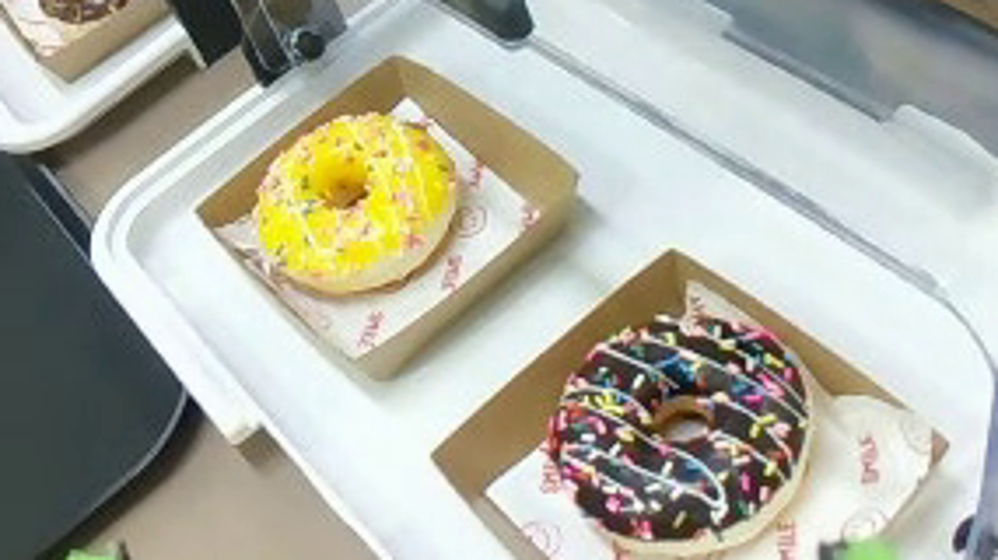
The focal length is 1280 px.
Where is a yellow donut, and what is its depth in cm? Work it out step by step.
Location: (362, 201)
Opposite edges: (286, 275), (427, 134)
Apparent size = sqrt((427 - 286)^2 + (275 - 134)^2) = 199 px
True size ≈ 8.6 cm
Distance from the camera = focal length * true size / apparent size = 1280 * 8.6 / 199 = 55.3 cm
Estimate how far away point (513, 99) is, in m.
0.60
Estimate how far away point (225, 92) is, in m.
0.71
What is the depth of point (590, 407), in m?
0.45
